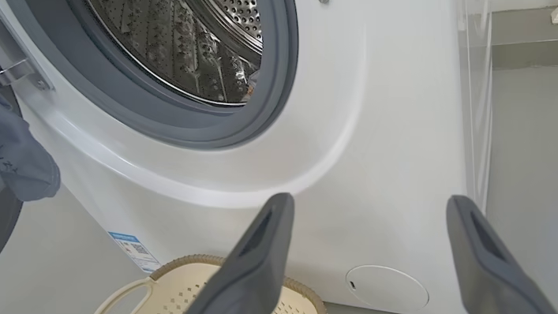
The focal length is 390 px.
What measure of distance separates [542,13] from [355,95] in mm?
963

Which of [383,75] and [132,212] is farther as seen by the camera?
[132,212]

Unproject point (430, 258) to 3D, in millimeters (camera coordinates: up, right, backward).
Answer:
(-111, 163, -396)

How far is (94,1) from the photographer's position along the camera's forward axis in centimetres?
52.1

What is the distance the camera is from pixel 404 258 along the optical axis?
0.41 m

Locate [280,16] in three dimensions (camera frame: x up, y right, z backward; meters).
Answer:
(0.114, 0.002, -0.314)

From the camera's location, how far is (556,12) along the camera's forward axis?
863mm

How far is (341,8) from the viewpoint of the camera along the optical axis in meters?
0.28

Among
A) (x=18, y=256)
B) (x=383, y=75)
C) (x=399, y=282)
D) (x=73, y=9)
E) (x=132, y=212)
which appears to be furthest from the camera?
(x=18, y=256)

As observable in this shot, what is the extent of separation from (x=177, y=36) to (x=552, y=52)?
84.0cm

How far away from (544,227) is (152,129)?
0.57 meters

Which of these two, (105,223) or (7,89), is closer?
(7,89)

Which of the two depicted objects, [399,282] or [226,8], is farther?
[226,8]

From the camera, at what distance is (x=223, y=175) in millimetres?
488

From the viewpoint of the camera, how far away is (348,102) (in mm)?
329

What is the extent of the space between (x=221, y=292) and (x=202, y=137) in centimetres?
39.5

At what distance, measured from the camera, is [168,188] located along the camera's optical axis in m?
0.54

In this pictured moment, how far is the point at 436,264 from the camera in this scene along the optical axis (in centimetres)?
39.8

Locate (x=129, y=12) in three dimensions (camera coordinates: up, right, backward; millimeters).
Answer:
(198, -199, -565)

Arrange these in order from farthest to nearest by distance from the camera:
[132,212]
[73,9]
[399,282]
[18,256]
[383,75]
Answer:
1. [18,256]
2. [132,212]
3. [73,9]
4. [399,282]
5. [383,75]

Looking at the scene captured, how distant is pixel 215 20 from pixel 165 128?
0.851ft

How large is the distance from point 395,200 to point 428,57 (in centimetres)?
15.5

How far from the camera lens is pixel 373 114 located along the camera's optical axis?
31.1cm
